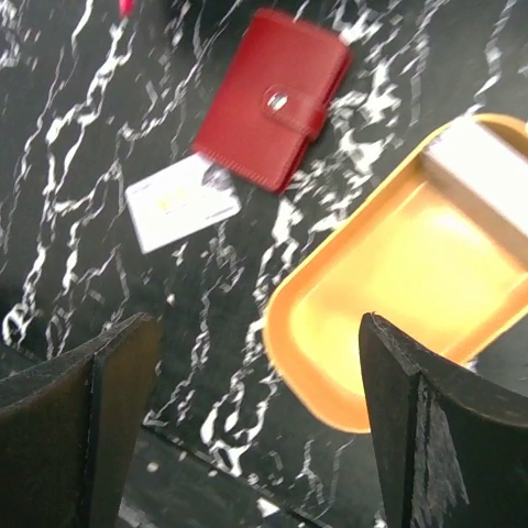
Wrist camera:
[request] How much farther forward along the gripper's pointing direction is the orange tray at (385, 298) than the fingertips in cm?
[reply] 9.5 centimetres
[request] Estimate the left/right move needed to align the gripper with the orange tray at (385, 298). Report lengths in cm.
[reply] right: 7.6 centimetres
